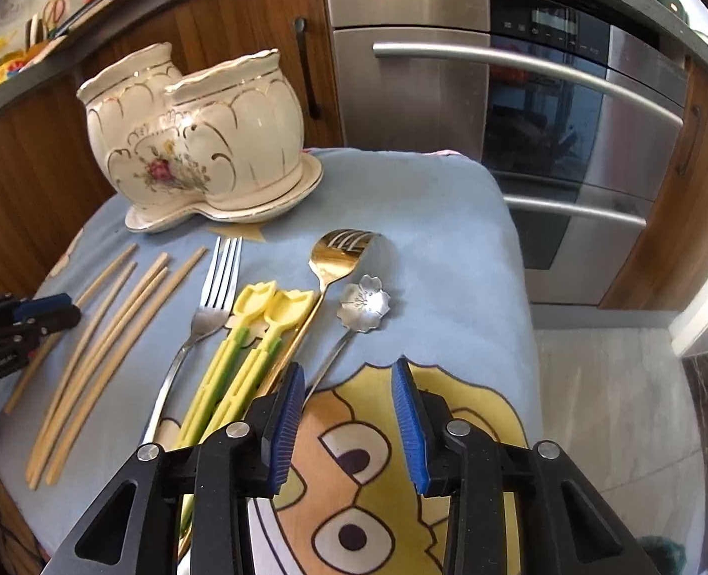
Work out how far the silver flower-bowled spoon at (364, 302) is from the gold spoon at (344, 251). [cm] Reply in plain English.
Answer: The estimated distance from the gold spoon at (344, 251) to the silver flower-bowled spoon at (364, 302) is 3 centimetres.
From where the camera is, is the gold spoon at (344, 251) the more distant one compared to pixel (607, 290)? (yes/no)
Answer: no
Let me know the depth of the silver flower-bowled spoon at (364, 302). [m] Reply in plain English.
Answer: Seen from the camera, the silver flower-bowled spoon at (364, 302) lies at a depth of 0.15 metres.
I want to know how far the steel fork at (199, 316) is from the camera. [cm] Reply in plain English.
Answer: Relative to the camera, the steel fork at (199, 316) sits at a depth of 16 centimetres.
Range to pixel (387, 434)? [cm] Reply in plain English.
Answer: Pixel (387, 434) lies at roughly 11 centimetres from the camera.
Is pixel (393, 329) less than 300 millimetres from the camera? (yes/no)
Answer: yes
